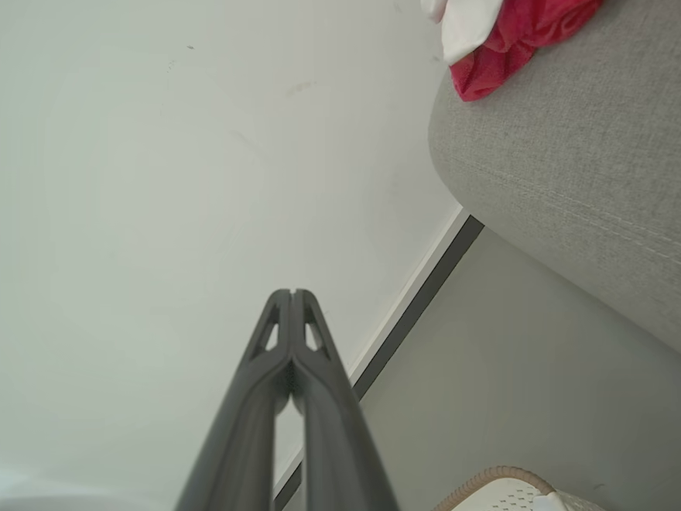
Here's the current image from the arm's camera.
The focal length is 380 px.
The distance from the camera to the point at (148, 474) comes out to 33.7 inches.
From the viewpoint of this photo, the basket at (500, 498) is 17.1 inches away.
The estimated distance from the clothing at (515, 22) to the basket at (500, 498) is 18.5 inches.
